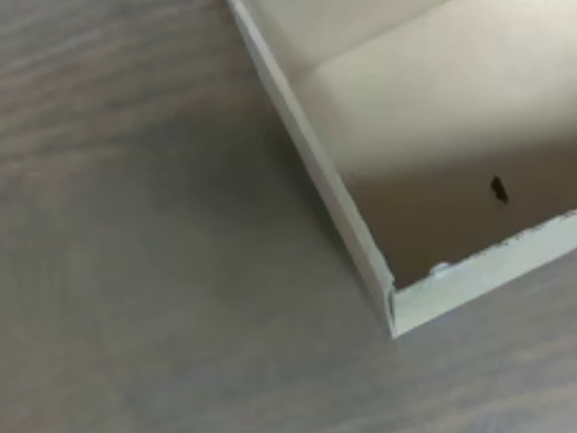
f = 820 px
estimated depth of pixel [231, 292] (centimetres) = 36.6
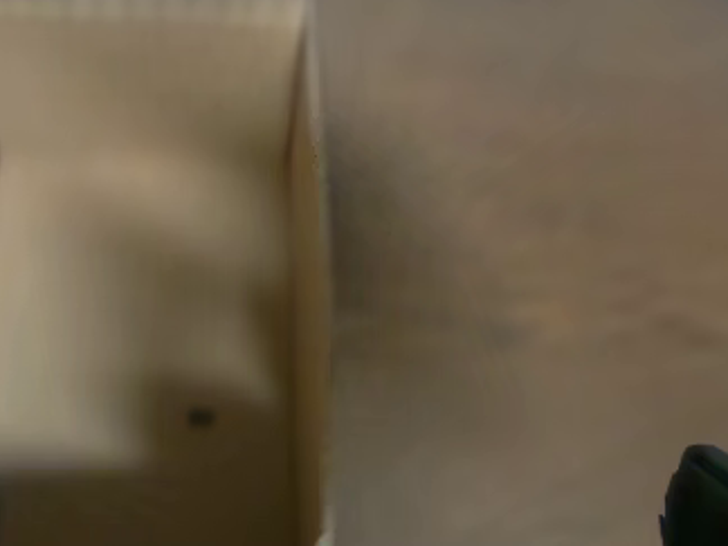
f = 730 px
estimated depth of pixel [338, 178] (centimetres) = 34.0
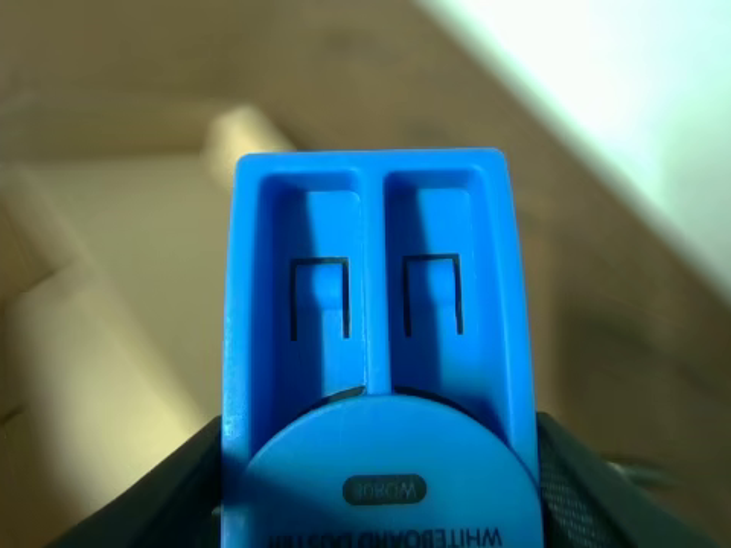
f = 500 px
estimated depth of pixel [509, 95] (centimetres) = 41.0
